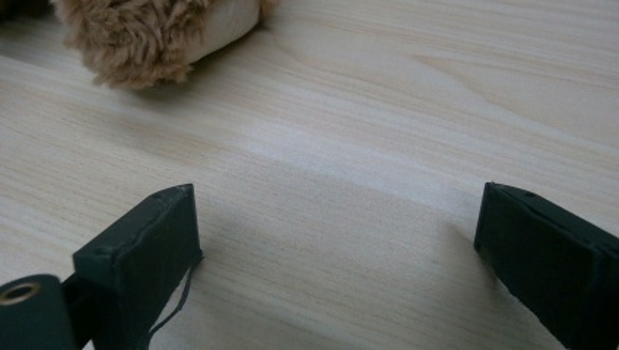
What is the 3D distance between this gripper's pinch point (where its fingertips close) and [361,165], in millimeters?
15

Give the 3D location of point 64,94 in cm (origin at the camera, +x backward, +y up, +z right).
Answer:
(-13.6, 3.5, -10.6)

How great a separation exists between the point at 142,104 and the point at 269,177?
66 millimetres

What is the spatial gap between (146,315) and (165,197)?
26 millimetres

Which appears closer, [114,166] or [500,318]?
[500,318]

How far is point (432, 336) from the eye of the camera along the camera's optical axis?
89mm

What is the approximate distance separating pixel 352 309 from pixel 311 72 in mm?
97

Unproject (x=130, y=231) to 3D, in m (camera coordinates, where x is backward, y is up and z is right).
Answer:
(-0.062, -0.011, -0.035)

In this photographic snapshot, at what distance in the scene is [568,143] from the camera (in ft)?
0.39

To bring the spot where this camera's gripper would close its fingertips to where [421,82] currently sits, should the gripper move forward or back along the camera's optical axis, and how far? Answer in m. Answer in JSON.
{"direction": "forward", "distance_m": 0.022}

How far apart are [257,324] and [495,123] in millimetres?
113

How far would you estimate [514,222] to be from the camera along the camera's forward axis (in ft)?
0.24

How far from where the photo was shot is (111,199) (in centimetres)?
11.1

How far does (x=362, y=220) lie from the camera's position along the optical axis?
0.11m

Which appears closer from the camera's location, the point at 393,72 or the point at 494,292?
the point at 494,292

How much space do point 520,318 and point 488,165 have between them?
51 mm

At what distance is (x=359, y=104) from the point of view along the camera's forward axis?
0.13 meters

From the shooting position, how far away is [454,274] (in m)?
0.10

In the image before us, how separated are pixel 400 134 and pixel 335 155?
1.07 inches

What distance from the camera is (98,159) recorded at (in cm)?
11.9

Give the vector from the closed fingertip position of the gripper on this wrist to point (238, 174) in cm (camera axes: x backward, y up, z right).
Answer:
(-0.3, 0.7, -3.4)

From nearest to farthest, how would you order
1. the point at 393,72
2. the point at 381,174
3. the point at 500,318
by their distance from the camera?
the point at 500,318 < the point at 381,174 < the point at 393,72

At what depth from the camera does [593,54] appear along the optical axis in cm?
14.0

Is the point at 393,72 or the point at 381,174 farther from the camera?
the point at 393,72

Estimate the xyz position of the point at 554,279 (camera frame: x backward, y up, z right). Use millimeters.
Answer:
(-63, -21, 49)

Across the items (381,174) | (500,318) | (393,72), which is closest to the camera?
(500,318)

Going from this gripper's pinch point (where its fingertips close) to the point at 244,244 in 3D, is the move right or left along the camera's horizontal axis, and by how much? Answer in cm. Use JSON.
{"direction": "left", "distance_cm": 3.0}
